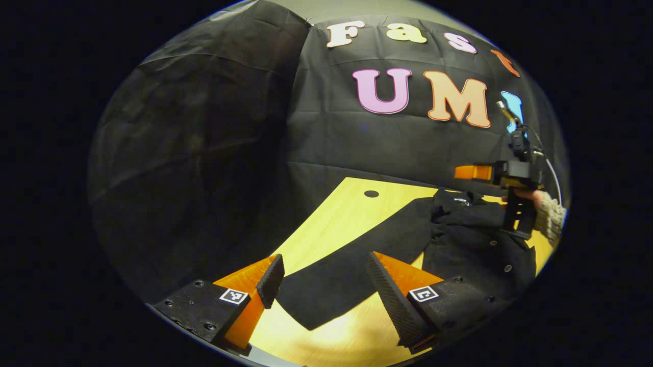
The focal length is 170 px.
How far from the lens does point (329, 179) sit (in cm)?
91.3

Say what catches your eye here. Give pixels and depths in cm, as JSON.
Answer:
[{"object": "table", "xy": [336, 214], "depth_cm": 40.7}, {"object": "flat sleeve", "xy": [352, 260], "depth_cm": 26.0}]

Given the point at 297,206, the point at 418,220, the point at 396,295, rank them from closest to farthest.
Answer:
the point at 396,295, the point at 418,220, the point at 297,206

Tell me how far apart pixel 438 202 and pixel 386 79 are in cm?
66.6

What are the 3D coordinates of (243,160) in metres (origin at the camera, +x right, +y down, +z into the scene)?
(-0.315, -0.108, 0.551)

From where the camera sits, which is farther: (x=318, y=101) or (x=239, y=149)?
(x=318, y=101)

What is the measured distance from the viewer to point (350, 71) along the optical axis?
0.650 metres

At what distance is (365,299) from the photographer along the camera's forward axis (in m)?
0.177

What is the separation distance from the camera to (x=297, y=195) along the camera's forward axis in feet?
3.268

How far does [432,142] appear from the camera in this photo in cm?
59.4

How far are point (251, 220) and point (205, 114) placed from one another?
521 mm

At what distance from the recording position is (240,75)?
393 mm

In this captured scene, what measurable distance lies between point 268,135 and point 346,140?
1.273 feet

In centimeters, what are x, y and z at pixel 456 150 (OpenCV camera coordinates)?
(59.2, -18.2, 54.3)

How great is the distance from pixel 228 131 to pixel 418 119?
2.524 feet

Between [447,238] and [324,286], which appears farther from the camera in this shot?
[447,238]

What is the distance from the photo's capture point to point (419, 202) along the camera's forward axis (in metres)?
0.428

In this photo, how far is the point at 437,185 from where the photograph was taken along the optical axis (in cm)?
65.4
